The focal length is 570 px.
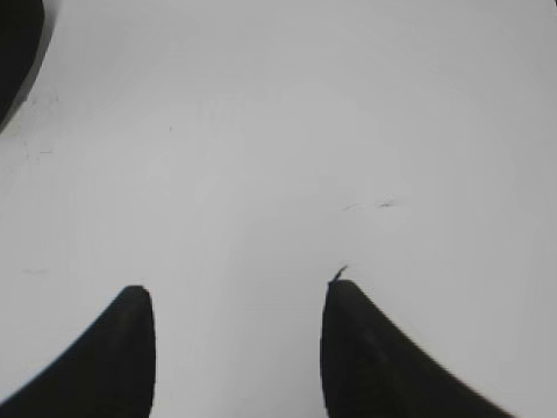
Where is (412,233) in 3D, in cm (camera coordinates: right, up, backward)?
(8.9, -1.7, -38.8)

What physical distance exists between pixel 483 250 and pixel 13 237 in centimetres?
31.0

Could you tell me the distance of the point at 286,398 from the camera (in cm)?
32.3

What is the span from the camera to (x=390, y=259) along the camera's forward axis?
376mm

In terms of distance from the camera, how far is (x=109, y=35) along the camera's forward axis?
1.588 ft

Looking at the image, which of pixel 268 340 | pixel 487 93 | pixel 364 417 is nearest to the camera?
pixel 364 417

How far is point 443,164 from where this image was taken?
422 mm

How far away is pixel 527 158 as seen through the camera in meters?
0.429

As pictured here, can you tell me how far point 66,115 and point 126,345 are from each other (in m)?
0.381

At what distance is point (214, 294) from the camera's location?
14.02 inches

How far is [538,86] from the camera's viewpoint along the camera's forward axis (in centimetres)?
47.1

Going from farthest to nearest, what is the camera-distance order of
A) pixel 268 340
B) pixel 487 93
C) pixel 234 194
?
pixel 487 93 → pixel 234 194 → pixel 268 340

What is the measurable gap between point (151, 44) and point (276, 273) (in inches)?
9.38

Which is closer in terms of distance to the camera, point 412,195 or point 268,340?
point 268,340

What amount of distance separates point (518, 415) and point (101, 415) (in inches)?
12.15

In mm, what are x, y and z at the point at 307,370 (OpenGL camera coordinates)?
(17, -94, -332)

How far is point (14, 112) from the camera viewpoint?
0.432 metres

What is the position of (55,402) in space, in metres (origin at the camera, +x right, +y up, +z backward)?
(-0.029, -0.025, -0.074)

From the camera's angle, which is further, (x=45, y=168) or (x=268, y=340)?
(x=45, y=168)

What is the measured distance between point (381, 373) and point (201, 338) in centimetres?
26.6

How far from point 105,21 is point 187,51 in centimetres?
8.3

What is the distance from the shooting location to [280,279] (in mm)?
364

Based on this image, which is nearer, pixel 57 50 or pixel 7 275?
pixel 7 275
